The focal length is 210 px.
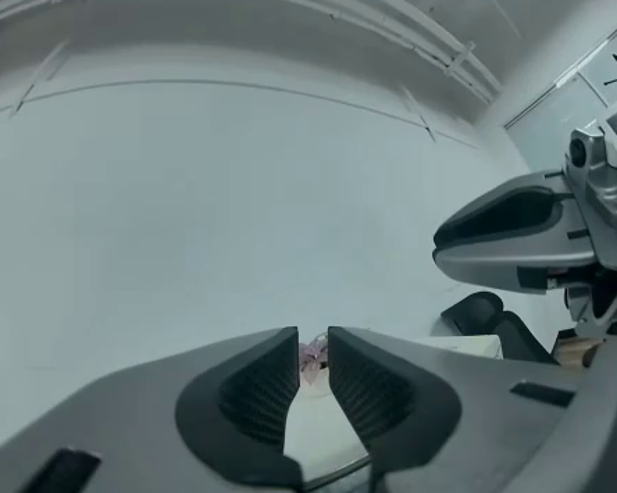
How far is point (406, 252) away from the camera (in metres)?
0.81

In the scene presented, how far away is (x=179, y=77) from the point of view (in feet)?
2.31

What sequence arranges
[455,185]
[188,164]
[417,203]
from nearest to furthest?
[188,164]
[417,203]
[455,185]

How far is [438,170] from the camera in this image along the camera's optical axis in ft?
3.70

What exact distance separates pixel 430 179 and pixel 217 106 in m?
1.15

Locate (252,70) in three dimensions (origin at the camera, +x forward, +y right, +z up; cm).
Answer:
(87.5, -30.9, 92.6)

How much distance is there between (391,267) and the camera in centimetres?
75.6

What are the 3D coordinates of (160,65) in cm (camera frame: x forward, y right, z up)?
(68.7, -73.9, 85.9)

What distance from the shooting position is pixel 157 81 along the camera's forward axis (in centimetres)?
66.1

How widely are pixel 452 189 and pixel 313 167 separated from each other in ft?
3.06

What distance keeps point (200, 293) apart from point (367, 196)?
0.70m

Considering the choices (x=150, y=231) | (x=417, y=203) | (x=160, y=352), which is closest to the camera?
(x=160, y=352)

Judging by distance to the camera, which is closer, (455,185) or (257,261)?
(257,261)

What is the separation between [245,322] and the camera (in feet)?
1.76

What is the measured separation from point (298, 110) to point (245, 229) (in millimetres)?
661

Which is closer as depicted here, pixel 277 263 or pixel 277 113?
pixel 277 263

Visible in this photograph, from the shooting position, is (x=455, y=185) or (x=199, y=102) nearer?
(x=199, y=102)

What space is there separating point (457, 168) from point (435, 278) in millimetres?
968

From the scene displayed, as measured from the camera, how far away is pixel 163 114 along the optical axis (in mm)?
630

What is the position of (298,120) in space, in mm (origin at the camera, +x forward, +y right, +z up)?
(852, -51, 572)

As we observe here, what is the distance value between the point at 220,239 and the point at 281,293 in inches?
9.20

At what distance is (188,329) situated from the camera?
0.48 m

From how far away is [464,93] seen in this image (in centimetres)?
181.4
